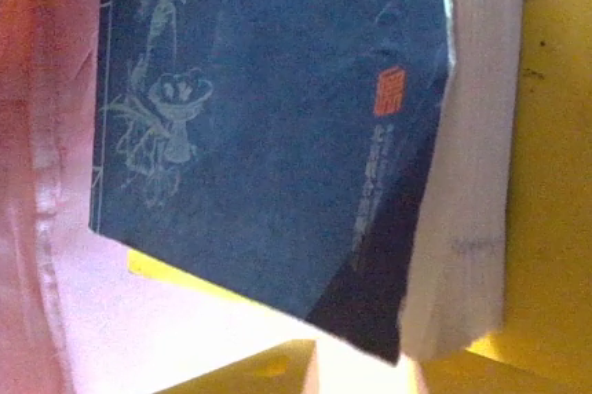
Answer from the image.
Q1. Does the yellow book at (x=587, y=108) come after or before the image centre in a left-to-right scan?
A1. After.

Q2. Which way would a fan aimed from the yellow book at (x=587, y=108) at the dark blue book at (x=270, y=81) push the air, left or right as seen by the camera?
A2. Left.

